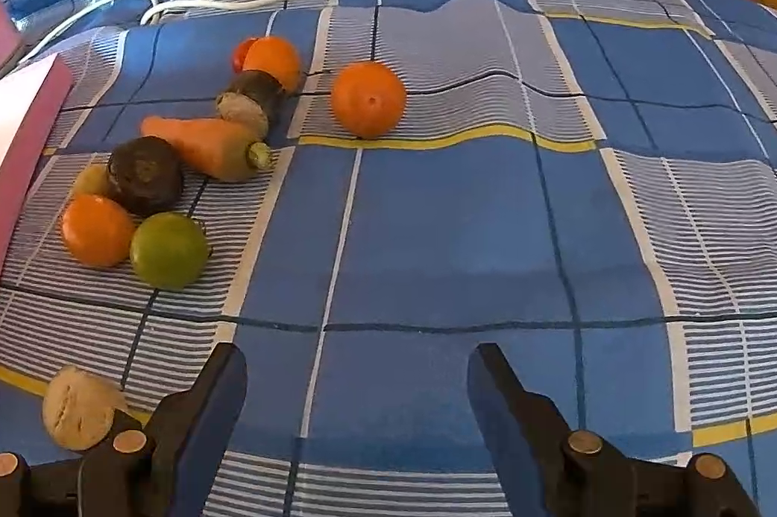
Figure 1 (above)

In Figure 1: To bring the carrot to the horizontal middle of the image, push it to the right.
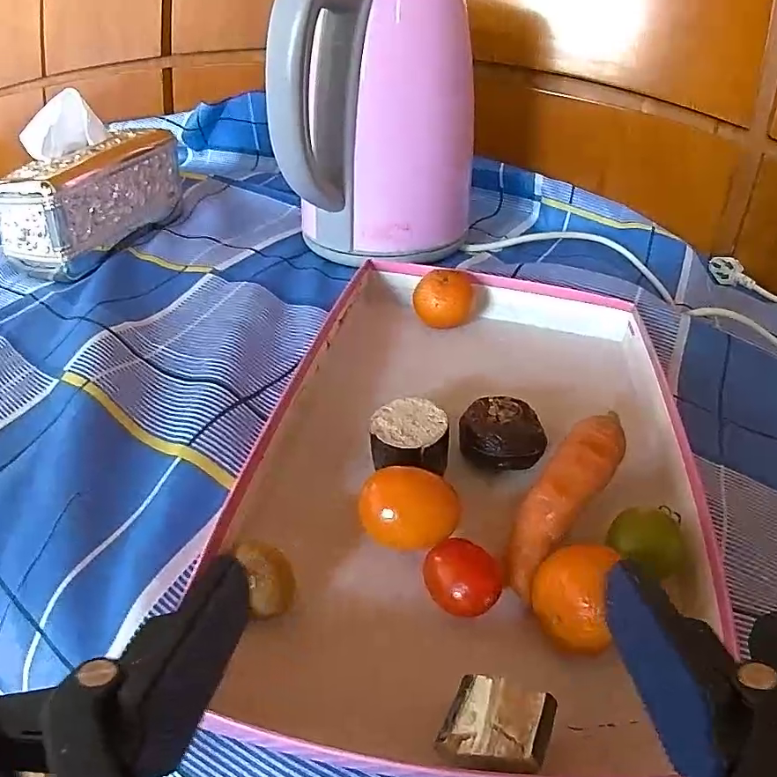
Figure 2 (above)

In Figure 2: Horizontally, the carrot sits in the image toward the right.
